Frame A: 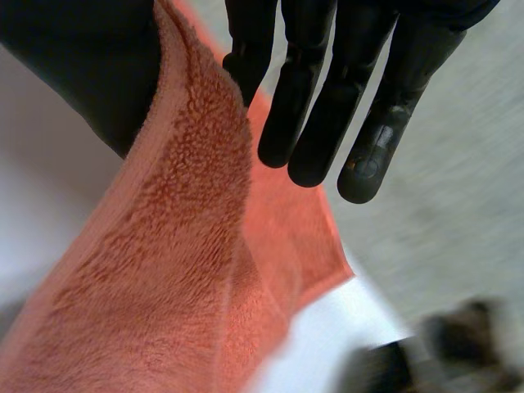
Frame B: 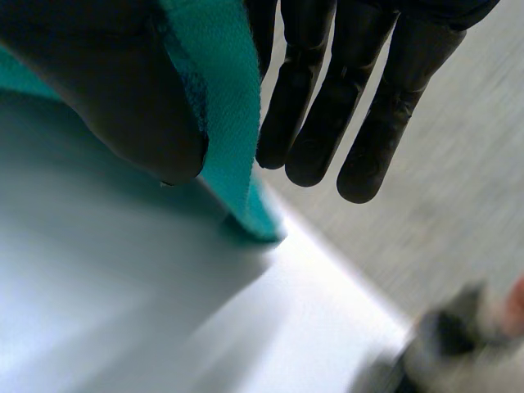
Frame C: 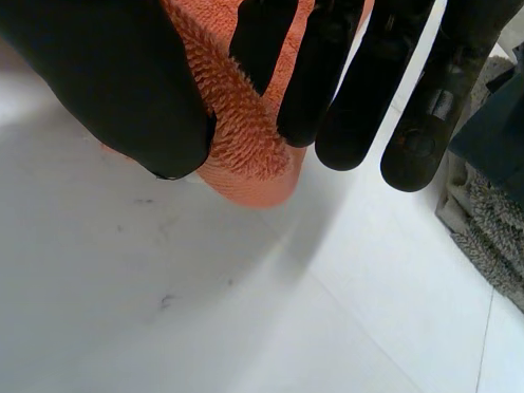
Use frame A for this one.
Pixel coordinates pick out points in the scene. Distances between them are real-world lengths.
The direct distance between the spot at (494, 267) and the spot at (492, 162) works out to 17.3 cm.
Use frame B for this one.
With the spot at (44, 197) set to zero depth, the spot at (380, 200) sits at 30.1 cm.
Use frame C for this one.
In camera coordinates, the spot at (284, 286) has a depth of 15.7 cm.
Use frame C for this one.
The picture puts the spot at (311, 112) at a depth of 13.2 cm.
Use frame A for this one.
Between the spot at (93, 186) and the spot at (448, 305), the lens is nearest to the spot at (93, 186).
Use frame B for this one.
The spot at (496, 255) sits 48.7 cm from the camera.
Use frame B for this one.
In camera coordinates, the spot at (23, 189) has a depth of 24.2 cm.
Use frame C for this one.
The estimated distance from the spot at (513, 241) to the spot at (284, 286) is 13.8 cm.
